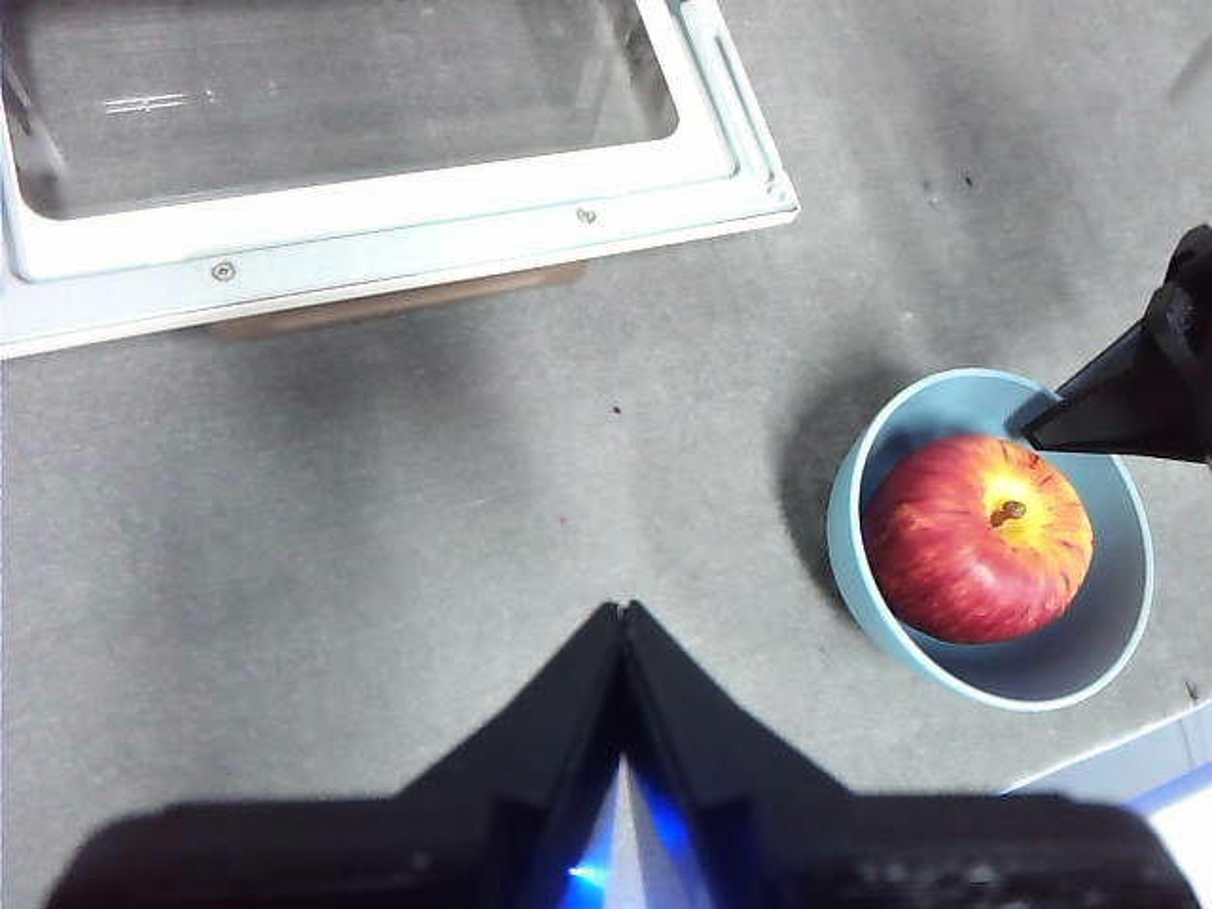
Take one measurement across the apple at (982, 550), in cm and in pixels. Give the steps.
Actual size: about 7.1 cm
Opposite edges: (939, 442), (1016, 635)
Size in pixels = sqrt((1016 - 939)^2 + (635 - 442)^2) = 208 px
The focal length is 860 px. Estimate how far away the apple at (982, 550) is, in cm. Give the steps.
Distance from the camera = focal length * actual size / size in pixels = 860 * 7.1 / 208 = 29.4 cm
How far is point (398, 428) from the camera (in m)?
0.316
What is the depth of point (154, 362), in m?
0.301
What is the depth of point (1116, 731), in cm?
35.6
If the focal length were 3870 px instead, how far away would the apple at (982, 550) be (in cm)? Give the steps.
Distance from the camera = focal length * actual size / size in pixels = 3870 * 7.1 / 208 = 132.1 cm
